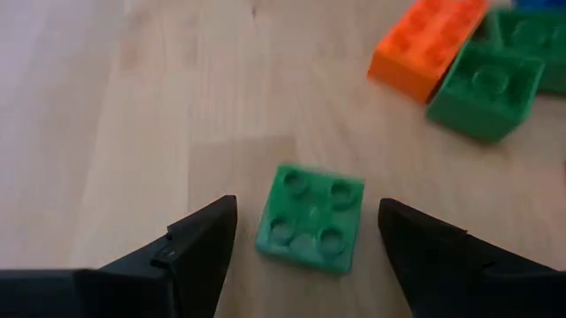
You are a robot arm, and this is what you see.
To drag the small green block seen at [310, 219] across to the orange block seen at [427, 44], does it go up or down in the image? Up.
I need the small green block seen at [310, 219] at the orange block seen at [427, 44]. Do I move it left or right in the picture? Right.
